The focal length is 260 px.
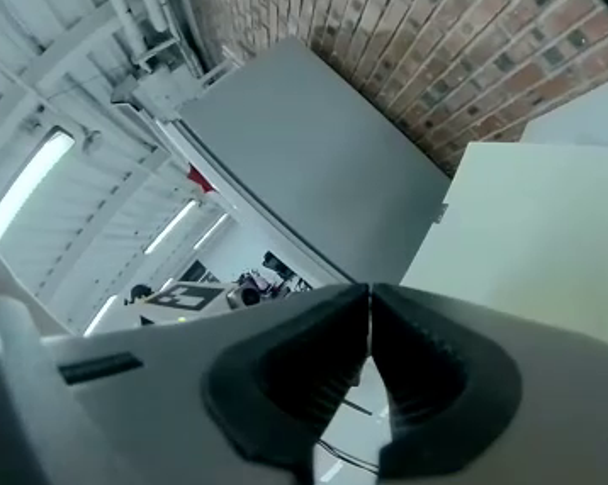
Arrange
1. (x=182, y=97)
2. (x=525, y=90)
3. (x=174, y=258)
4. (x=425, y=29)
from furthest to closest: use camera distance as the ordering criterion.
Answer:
(x=174, y=258) → (x=182, y=97) → (x=425, y=29) → (x=525, y=90)

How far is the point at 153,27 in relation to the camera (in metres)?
1.32

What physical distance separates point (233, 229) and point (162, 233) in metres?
1.21

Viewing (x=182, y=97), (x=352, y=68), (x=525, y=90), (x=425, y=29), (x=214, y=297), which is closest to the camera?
(x=214, y=297)

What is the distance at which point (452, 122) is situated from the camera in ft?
2.11

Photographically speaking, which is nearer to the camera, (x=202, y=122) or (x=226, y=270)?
(x=202, y=122)

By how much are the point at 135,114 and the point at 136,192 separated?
1.38 m

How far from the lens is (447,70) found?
0.50 metres

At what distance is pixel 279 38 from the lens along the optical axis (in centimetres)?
92.2

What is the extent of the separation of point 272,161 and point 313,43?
529 mm

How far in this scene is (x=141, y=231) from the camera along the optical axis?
4.18 metres

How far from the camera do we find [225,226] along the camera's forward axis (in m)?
4.71

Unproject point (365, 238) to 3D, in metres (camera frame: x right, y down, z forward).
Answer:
(0.183, -0.009, 0.771)

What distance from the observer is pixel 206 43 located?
1.60 meters

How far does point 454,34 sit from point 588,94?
34.6cm

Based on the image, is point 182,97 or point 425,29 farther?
point 182,97

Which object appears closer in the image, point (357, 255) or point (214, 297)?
point (214, 297)

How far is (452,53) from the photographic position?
44.4 cm

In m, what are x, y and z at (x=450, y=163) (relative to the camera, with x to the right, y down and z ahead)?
(0.542, -0.275, 0.819)

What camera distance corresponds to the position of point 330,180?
0.76 metres

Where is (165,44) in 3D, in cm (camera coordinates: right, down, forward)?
(-107.7, -127.7, 144.4)

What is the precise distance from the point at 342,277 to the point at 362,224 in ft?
0.55

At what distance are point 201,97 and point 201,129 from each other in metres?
0.11
